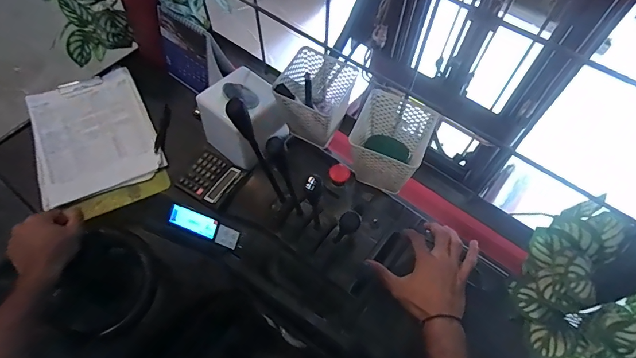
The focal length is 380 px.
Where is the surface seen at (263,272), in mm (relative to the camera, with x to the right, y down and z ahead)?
(-97, 165, 672)

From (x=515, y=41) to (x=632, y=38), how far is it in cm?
128.7

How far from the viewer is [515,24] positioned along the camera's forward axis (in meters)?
1.422

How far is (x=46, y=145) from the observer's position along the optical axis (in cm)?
80.1

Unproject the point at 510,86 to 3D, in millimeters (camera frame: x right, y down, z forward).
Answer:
(778, -372, 1524)

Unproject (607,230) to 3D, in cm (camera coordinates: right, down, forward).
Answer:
(40.1, 7.2, 52.3)

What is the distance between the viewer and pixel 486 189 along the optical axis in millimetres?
2026

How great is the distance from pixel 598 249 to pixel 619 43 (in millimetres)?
2326

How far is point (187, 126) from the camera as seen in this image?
847 millimetres

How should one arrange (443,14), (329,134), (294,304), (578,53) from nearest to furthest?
(294,304) < (329,134) < (578,53) < (443,14)

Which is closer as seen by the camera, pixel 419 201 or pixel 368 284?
pixel 368 284

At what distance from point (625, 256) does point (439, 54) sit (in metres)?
1.388

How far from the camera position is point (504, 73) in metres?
1.526

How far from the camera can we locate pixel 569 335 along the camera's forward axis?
52.5 centimetres

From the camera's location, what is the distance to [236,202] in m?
0.727

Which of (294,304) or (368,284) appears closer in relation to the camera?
(294,304)

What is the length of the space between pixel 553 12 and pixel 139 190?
53.95 inches

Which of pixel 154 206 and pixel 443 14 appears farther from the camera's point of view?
pixel 443 14

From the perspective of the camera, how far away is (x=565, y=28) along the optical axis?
1245 mm

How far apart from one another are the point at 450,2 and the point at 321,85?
3.548 feet

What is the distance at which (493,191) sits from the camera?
6.774ft

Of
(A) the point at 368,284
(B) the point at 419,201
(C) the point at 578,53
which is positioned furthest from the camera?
(C) the point at 578,53

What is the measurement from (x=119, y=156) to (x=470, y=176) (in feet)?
5.625
